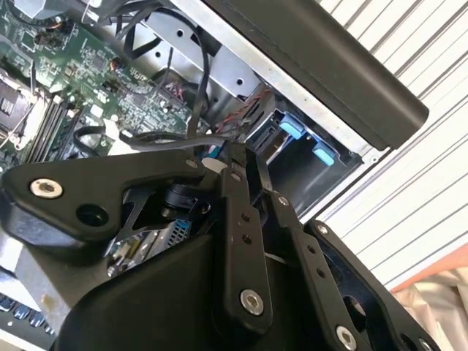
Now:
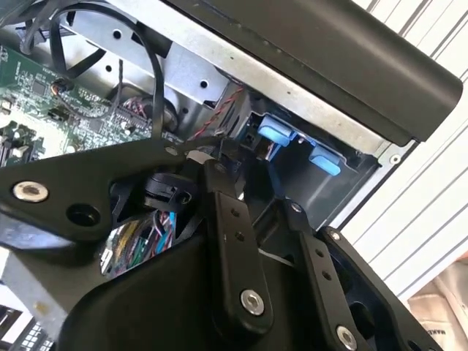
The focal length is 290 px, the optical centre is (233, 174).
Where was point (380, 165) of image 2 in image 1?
[363, 162]
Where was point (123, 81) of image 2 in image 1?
[169, 67]
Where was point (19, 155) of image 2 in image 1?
[72, 116]
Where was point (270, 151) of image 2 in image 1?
[284, 141]
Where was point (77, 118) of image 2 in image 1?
[124, 92]
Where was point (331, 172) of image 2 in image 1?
[327, 163]
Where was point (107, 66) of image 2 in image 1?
[157, 52]
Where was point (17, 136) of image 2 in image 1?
[72, 99]
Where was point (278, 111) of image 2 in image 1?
[295, 112]
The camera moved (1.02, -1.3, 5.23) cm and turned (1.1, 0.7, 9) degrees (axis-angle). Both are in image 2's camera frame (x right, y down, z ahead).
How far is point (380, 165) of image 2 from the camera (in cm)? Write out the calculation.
In image 1: (363, 162)
Lens distortion: small
With the camera's turn undone = (363, 162) rotated by (-1.1, -0.7, -9) degrees = (356, 148)
Disparity in x = 356 − 380 = -24 px
Pixels from centre = 356 − 233 = 123 px
Depth = (focal length × move right − pixels from centre × move ahead) ÷ disparity = (290 × 1.02 − 123 × 5.23) ÷ (-24) = (295.8 − 643.29) ÷ (-24) = -347.49 ÷ (-24) = 14.5 cm
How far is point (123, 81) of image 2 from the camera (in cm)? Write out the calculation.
In image 1: (169, 67)
Lens distortion: small
With the camera's turn undone = (169, 67) rotated by (-1.1, -0.7, -9) degrees = (150, 84)
Disparity in x = 150 − 123 = 27 px
Pixels from centre = 150 − 233 = -83 px
Depth = (focal length × move right − pixels from centre × move ahead) ÷ disparity = (290 × 1.02 − (-83) × 5.23) ÷ 27 = (295.8 − (-434.09)) ÷ 27 = 729.89 ÷ 27 = 27.0 cm
